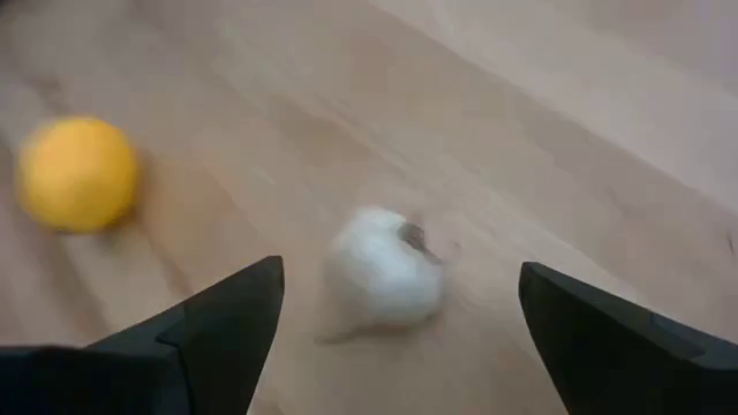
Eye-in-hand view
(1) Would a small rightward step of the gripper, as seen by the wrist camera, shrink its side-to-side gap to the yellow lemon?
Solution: no
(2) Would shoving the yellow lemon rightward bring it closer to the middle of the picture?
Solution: yes
